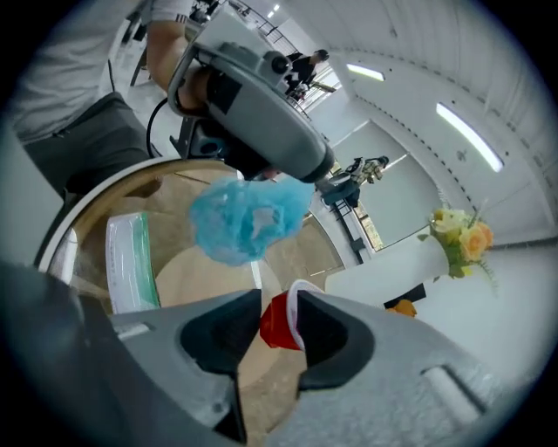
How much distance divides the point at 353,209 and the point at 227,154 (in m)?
3.834

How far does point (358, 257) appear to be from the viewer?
2.968 meters

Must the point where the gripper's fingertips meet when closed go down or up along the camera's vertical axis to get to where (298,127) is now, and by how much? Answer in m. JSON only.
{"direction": "up", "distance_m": 0.097}

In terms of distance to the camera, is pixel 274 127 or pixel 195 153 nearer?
pixel 274 127

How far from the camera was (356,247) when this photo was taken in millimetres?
2982

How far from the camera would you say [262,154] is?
65mm

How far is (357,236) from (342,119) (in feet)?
13.053

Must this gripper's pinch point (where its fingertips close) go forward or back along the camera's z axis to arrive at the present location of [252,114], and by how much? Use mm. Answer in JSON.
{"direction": "back", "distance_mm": 53}

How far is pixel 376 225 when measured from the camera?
2915 millimetres

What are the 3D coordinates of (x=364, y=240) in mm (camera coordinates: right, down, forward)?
(2112, 426, 2984)

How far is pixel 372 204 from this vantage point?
9.938 feet

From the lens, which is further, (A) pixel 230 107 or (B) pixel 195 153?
(B) pixel 195 153

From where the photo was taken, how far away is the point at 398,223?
2.541 m

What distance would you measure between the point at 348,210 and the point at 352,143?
2234 mm

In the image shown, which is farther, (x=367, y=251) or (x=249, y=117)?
(x=367, y=251)

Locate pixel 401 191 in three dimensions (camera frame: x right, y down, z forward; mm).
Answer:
(3009, -796, 2534)

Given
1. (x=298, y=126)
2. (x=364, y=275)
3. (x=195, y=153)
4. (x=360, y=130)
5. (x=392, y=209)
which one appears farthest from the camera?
(x=360, y=130)

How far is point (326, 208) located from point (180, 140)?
123.97 inches

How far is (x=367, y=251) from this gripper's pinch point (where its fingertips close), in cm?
354.6

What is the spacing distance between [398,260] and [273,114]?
0.295 m

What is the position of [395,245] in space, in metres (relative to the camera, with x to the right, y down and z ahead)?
(2.686, 0.516, 2.474)

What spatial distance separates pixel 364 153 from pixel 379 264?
14.159 feet

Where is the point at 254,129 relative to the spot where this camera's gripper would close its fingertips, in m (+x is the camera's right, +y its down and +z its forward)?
(-0.006, -0.101, -0.048)

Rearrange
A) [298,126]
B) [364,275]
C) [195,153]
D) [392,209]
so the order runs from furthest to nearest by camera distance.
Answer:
[392,209]
[364,275]
[195,153]
[298,126]

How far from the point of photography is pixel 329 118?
391.9 centimetres

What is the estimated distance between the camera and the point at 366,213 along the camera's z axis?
122.94 inches

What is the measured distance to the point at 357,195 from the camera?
2733 millimetres
